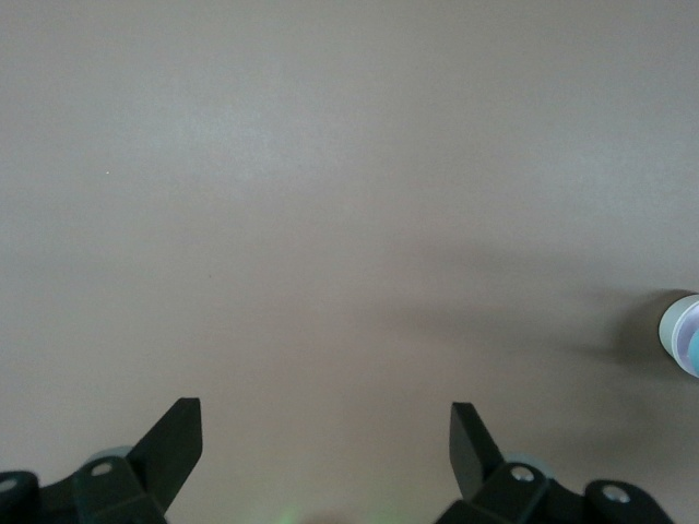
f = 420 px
> Say the depth of the spot at pixel (576, 508).
I'd estimate 9.9cm.
> What distance separates the spot at pixel (286, 228) from the camera?
60.6cm, roughly.
> Roughly how much farther back than the spot at pixel (98, 497) is the spot at pixel (236, 435)?
It's 57.2cm farther away.
